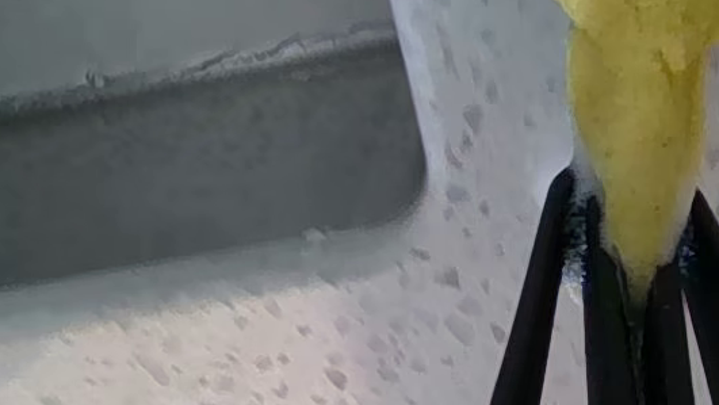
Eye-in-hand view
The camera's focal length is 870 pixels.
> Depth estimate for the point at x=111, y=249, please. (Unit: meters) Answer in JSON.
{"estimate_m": 0.18}
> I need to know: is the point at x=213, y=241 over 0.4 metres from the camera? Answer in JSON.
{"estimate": false}
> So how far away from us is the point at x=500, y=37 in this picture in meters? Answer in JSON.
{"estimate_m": 0.13}
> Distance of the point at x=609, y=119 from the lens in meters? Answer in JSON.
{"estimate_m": 0.11}
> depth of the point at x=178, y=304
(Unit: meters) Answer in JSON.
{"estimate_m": 0.16}
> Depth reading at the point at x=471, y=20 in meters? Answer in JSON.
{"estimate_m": 0.13}
